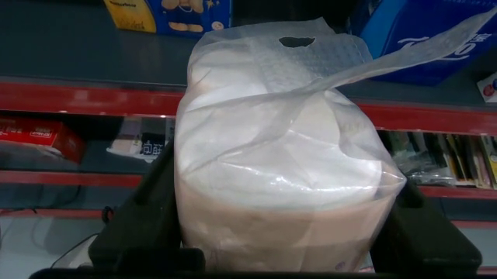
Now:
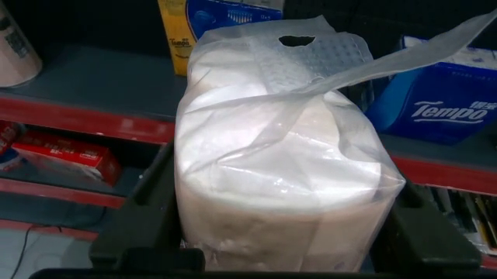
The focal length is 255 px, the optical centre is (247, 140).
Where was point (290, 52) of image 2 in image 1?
moved
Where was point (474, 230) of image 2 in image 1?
[445, 165]
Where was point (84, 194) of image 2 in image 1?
[47, 175]
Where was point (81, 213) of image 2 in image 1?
[53, 192]
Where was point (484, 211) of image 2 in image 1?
[453, 146]
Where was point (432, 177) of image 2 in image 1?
[412, 122]
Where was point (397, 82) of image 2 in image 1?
[379, 16]
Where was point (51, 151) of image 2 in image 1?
out of view
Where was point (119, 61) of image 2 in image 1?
[41, 16]
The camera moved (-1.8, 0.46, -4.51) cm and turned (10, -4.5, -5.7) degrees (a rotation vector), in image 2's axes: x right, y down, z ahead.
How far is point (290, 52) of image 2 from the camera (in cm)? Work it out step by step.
In image 1: it moved, so can't triangulate
Estimated depth ≈ 11.5 cm
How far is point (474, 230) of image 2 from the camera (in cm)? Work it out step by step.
In image 1: (445, 165)
Lens distortion: small
With the camera's turn undone = (445, 165) rotated by (-10, 4.5, 5.7) degrees = (482, 238)
Disparity in x = 482 - 474 = 8 px, too small to triangulate
Estimated depth ≈ 73.2 cm
